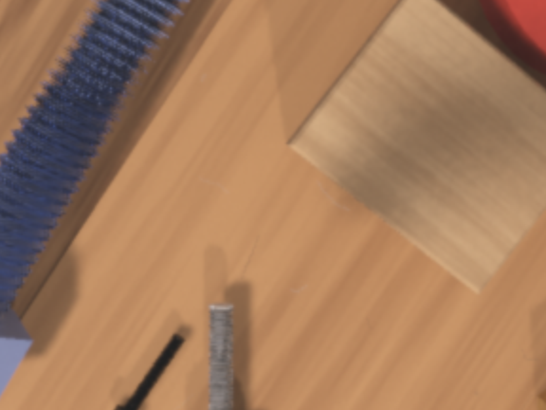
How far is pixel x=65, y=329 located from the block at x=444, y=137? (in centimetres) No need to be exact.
9

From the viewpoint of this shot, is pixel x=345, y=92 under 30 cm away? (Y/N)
Y.

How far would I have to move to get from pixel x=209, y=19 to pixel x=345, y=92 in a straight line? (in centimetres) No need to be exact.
4

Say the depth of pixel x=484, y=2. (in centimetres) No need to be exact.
20

